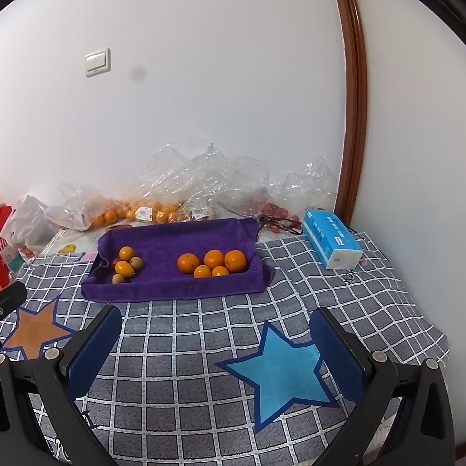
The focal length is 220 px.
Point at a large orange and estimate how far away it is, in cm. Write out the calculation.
Pixel: (234, 259)
Edges: (224, 261), (246, 261)
Apparent span = 246 - 224 = 22 px
Real span ~ 4.2 cm
Distance = focal length * real span / apparent span = 220 * 4.2 / 22 = 42.0 cm
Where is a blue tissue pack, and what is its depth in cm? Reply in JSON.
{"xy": [338, 250], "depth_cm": 38.6}
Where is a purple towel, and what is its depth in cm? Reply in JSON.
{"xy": [158, 245], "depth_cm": 51.0}
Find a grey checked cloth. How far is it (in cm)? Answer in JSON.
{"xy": [158, 403], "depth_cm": 21.8}
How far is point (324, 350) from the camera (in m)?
0.088
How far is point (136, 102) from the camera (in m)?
0.515
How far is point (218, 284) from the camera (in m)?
0.374
